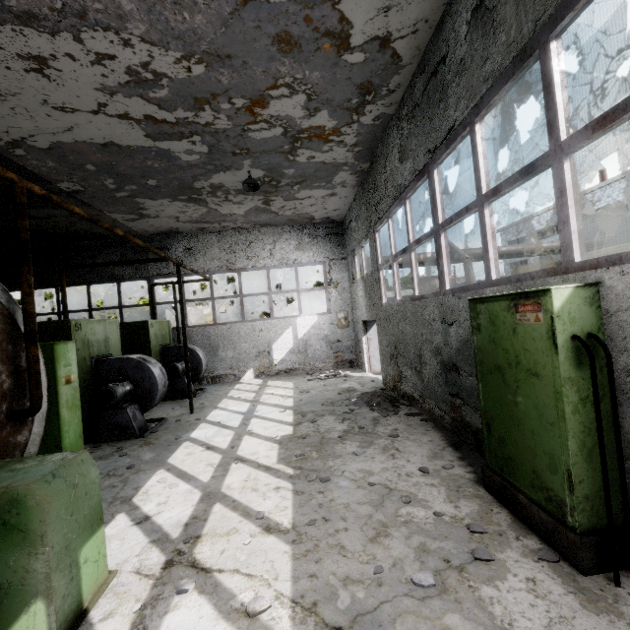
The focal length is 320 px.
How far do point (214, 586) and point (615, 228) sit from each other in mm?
34883

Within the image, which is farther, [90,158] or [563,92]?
[90,158]

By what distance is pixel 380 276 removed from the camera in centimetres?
969

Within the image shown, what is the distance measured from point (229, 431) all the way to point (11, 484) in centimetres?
502

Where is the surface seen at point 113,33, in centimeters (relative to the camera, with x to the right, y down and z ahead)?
(-298, -416, 466)

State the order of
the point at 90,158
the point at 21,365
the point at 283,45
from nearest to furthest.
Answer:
the point at 21,365
the point at 283,45
the point at 90,158

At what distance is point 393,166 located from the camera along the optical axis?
7574mm

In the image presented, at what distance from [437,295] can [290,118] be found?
198 inches

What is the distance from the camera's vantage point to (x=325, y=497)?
4258 millimetres

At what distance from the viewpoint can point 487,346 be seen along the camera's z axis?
12.3 feet

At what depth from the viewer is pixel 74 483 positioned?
2879mm

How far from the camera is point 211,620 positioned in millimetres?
2621

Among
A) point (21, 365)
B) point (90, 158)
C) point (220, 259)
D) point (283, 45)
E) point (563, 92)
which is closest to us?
point (563, 92)

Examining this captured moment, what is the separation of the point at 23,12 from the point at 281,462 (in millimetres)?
7524

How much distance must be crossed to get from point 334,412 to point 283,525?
433cm

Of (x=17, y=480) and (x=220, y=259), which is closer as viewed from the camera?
(x=17, y=480)

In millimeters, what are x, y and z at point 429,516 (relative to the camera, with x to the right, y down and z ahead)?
(1333, 2340, 3662)

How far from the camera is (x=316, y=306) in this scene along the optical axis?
37.4m

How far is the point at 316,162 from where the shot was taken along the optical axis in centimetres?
909

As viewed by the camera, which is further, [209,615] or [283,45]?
[283,45]

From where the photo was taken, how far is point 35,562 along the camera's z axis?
8.21 ft

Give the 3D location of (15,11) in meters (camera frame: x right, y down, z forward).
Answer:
(-4.01, -4.06, 4.21)

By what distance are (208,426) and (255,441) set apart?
1968 mm
